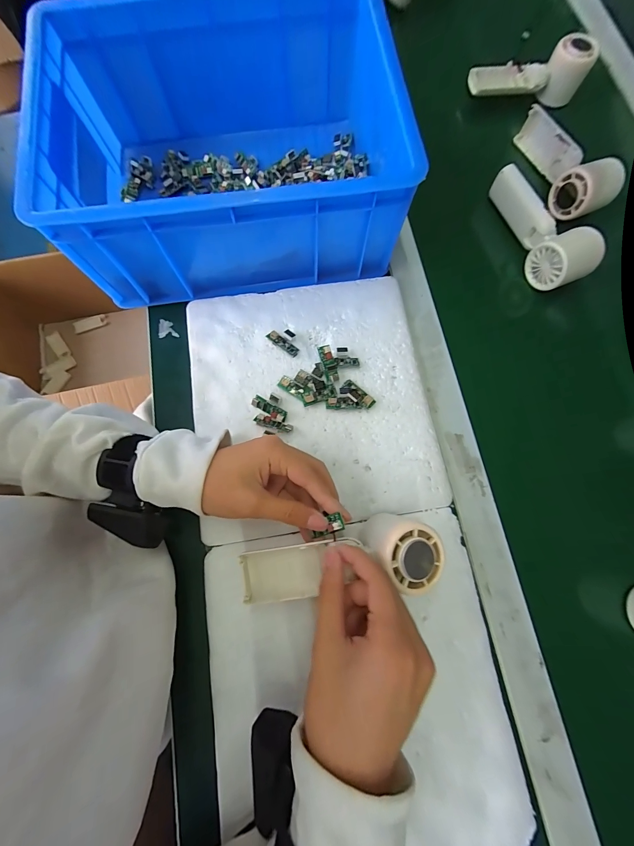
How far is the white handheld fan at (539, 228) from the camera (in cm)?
38.4
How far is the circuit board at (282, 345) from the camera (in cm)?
34.6
